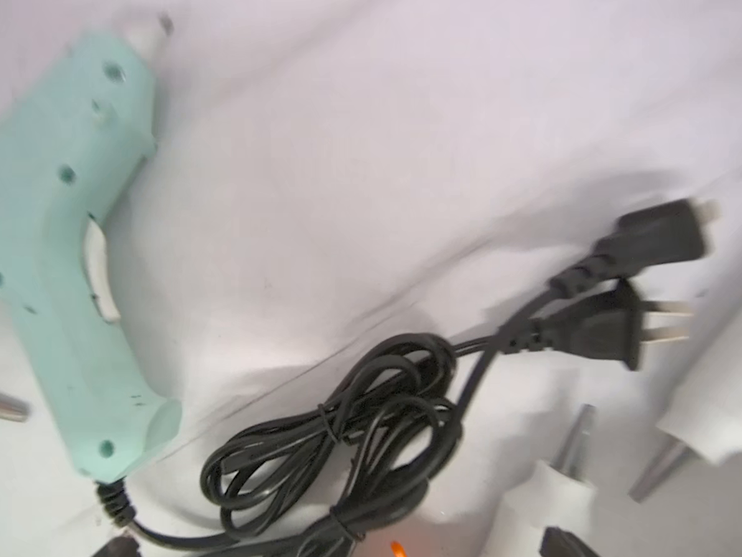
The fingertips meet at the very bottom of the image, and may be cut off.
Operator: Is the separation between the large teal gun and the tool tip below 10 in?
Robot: yes
